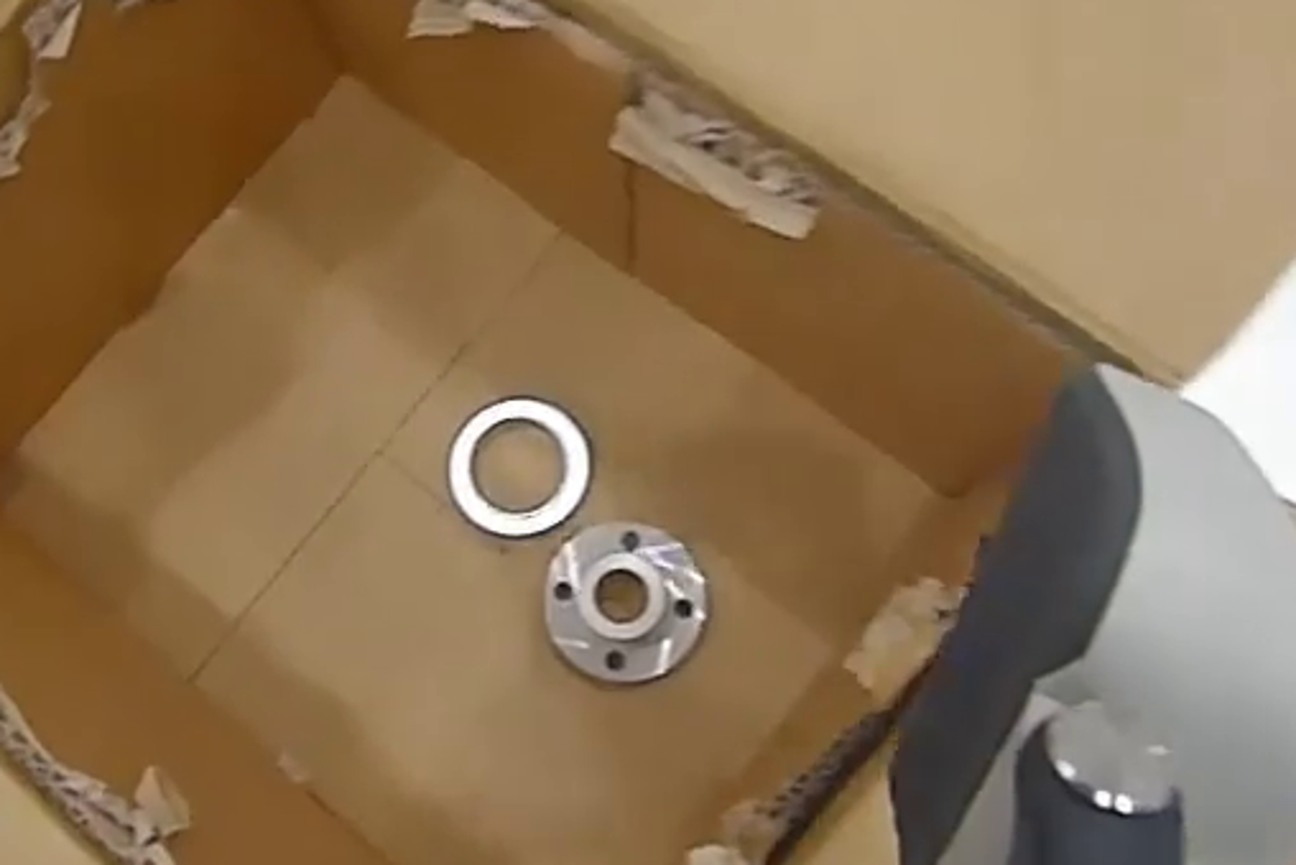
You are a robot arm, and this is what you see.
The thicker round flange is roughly 5.6 centimetres across.
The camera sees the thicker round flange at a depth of 42.6 centimetres.
